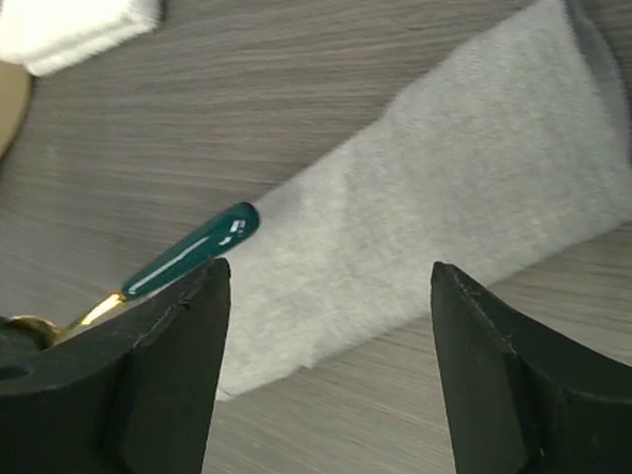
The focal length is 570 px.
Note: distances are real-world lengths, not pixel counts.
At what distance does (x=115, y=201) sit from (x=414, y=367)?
0.870ft

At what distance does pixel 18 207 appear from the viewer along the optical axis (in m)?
0.539

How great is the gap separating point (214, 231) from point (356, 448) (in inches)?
5.37

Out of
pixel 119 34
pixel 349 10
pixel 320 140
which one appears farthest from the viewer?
pixel 119 34

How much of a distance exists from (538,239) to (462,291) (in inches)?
3.68

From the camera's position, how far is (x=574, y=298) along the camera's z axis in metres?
0.212

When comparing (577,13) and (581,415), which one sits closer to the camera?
(581,415)

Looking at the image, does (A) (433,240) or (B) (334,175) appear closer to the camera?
(A) (433,240)

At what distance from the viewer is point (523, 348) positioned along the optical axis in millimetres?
88

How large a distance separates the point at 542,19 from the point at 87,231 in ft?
1.256

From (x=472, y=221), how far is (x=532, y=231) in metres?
0.022

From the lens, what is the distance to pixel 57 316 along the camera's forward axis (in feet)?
1.663

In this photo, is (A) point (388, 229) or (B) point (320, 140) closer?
(A) point (388, 229)

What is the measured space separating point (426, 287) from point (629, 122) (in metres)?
0.096

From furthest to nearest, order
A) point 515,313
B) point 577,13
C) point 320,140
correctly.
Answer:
point 320,140 > point 577,13 > point 515,313

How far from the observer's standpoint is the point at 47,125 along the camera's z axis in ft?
1.587

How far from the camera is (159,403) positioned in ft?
0.315

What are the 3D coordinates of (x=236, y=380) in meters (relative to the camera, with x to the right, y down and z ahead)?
(-0.043, 0.077, 0.314)

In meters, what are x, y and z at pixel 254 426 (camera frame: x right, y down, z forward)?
(-0.036, 0.112, 0.345)

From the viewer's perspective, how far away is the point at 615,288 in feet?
0.664

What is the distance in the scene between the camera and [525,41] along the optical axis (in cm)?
18.3

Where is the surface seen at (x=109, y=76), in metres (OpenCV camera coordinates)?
(-0.150, -0.117, 0.413)

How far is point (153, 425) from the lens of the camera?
0.093 metres
